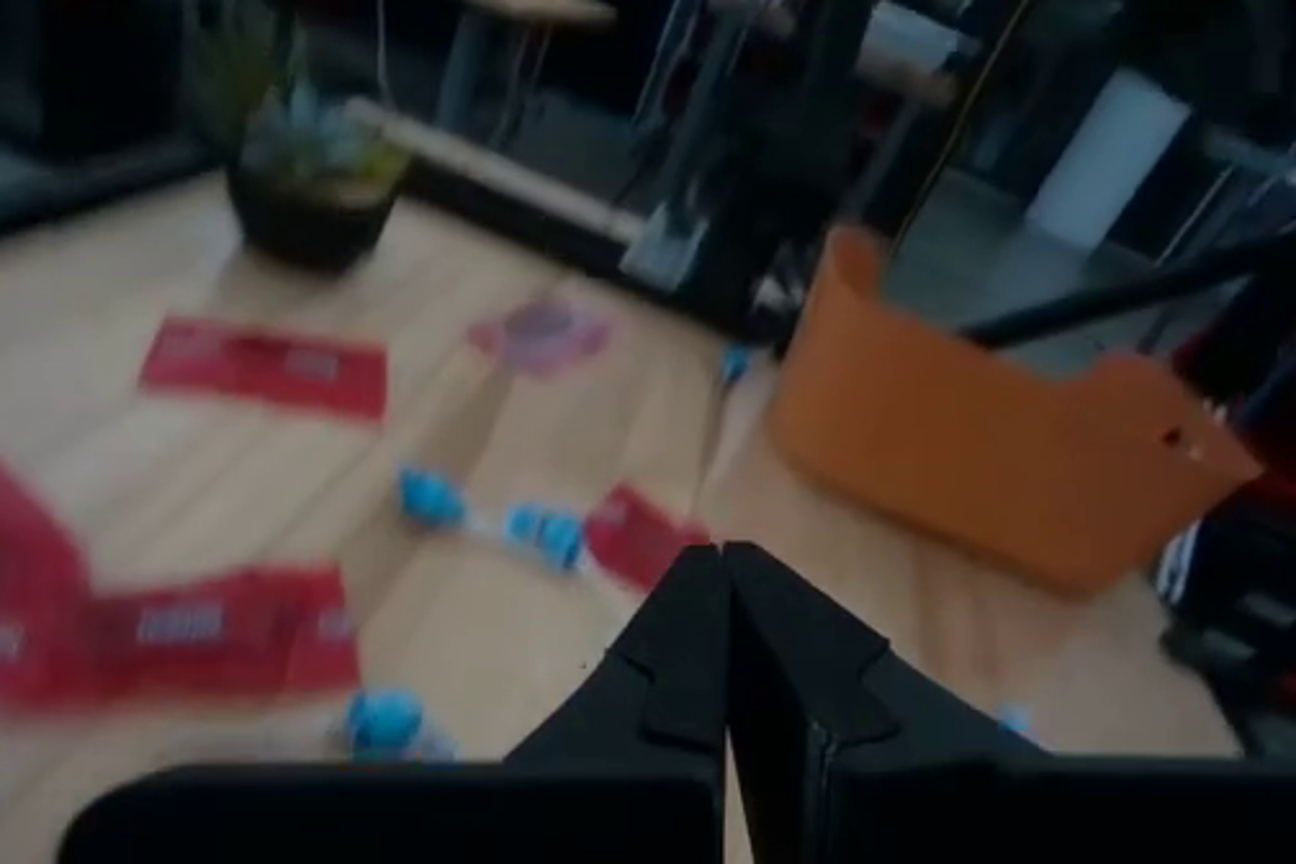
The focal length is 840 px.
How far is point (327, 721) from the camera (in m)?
0.280
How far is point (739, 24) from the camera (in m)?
2.305
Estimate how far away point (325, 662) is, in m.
0.292
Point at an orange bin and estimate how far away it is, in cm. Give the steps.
Location: (1058, 471)
Edge pixels: (797, 337), (1197, 519)
Size in the image = sqrt((1197 - 797)^2 + (519 - 337)^2) = 439 px
Actual size: about 25.2 cm
Distance from the camera = focal length * actual size / size in the image = 840 * 25.2 / 439 = 48.2 cm
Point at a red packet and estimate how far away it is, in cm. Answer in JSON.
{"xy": [304, 371], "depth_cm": 42.8}
